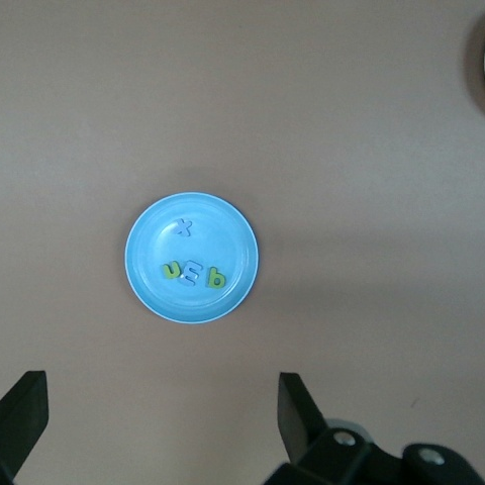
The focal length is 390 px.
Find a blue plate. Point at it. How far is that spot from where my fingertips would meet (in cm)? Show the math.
Where the fingertips would meet: at (162, 394), depth: about 16.4 cm
Blue plate: at (191, 248), depth: about 60.6 cm
Forward = object depth - fingertip depth = 60.6 - 16.4 = 44.2 cm
Right of the fingertips: about 1.7 cm
Down from the fingertips: about -6.0 cm
Distance = sqrt(forward^2 + right^2 + down^2) = sqrt(44.2^2 + 1.7^2 + (-6.0)^2) = 44.6 cm
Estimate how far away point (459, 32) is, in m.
0.573
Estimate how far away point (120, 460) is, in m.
0.656
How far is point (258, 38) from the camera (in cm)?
57.4
